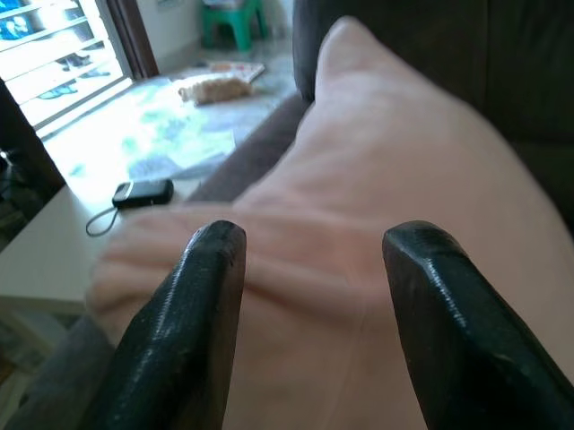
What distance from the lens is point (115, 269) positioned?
0.132 metres

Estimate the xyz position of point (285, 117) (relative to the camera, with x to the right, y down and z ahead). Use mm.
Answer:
(-9, -156, 593)

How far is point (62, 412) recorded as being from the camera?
25.9 centimetres

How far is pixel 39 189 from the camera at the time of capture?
906 millimetres

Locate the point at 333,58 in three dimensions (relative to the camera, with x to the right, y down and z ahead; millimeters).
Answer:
(40, -147, 344)

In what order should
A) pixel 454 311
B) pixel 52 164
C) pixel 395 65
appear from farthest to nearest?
pixel 52 164, pixel 395 65, pixel 454 311

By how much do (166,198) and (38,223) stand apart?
29.5cm

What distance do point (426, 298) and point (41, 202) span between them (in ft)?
3.856

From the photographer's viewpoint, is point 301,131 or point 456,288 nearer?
point 456,288

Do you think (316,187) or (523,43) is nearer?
(316,187)

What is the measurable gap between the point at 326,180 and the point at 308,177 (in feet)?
0.040

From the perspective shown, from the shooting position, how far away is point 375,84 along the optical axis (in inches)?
12.57

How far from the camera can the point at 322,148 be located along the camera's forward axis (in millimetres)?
238

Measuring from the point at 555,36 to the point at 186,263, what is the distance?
59.4cm

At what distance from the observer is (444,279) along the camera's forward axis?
2.68 inches

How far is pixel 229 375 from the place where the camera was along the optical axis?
7.5 cm

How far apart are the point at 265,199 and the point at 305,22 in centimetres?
48.7

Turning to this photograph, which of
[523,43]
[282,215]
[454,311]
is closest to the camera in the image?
[454,311]

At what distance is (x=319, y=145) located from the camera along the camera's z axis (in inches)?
9.55

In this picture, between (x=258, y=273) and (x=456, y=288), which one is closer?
(x=456, y=288)

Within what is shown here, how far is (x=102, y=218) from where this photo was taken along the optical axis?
804 mm

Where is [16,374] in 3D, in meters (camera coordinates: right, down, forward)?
(-0.703, 0.413, 0.930)

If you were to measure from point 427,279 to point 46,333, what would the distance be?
0.995 m
